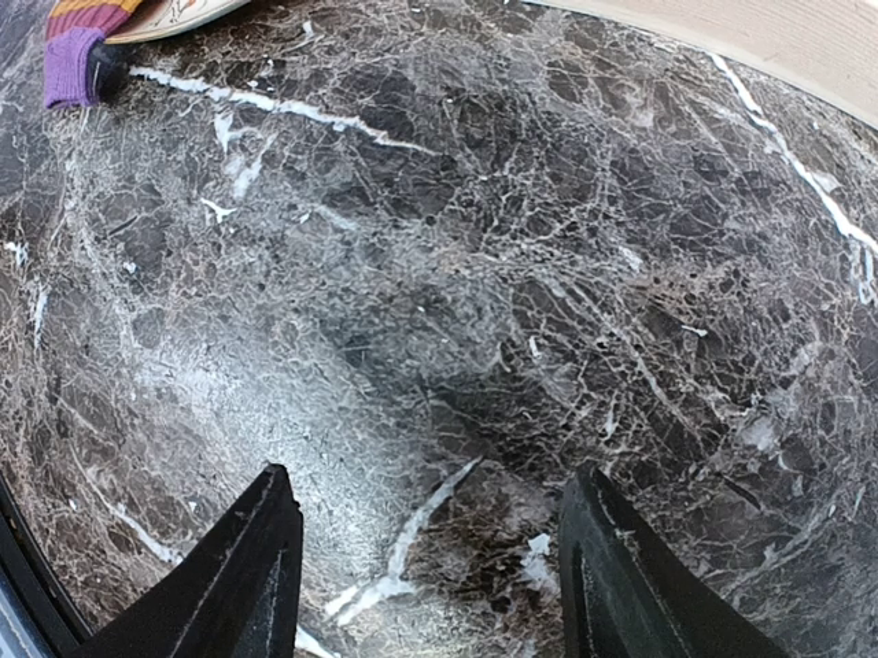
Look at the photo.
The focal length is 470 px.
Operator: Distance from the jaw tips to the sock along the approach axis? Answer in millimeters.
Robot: 158 mm
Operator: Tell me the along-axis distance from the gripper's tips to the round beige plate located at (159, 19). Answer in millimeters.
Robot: 170 mm
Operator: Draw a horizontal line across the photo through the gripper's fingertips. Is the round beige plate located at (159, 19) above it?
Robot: Yes
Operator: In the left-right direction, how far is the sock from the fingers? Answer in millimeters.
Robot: Left: 172 mm
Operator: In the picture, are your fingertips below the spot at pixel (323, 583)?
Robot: No
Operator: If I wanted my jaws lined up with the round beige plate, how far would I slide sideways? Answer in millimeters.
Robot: Left: 131 mm
